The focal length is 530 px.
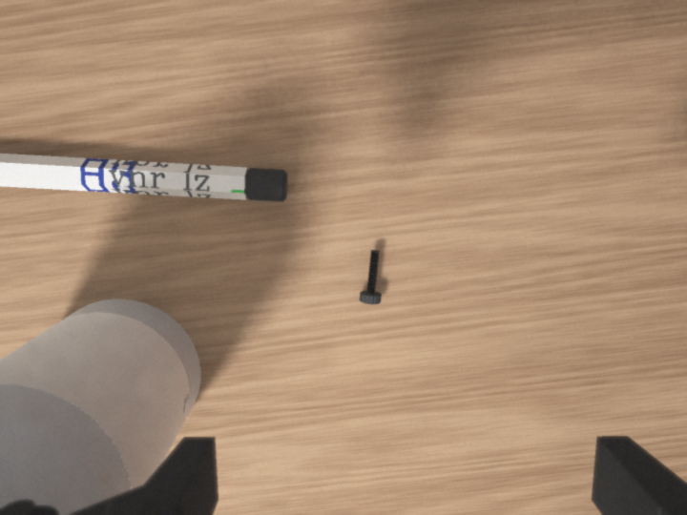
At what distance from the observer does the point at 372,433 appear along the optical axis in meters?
0.191

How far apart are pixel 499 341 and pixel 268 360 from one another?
0.080 m

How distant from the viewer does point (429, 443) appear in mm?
192

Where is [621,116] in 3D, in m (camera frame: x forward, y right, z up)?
(0.169, 0.089, 0.045)

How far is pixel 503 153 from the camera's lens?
171mm

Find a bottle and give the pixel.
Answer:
(93, 404)

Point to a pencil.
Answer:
(142, 177)

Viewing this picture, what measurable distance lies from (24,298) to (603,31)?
206 mm

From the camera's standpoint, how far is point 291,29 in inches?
6.39

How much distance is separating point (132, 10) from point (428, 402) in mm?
160

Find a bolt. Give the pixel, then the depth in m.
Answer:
(370, 291), 0.175 m

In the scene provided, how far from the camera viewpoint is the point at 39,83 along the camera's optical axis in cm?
16.4

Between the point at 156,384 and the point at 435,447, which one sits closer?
the point at 156,384

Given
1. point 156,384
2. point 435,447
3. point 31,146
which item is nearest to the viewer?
point 156,384

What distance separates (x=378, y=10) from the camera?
16.2 cm

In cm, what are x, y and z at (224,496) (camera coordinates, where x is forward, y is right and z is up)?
(19.5, -4.4, -8.8)

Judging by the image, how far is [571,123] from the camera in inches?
6.67

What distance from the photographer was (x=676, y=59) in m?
0.166

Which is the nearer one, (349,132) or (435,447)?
(349,132)

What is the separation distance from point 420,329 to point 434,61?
8.7 centimetres
